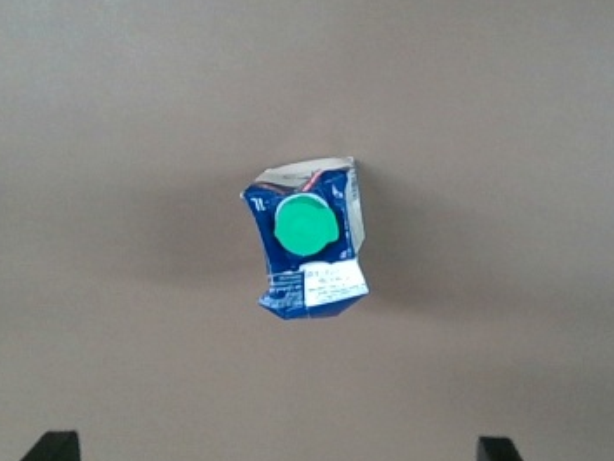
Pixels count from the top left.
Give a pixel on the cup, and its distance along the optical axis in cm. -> The camera can't see the cup from here.
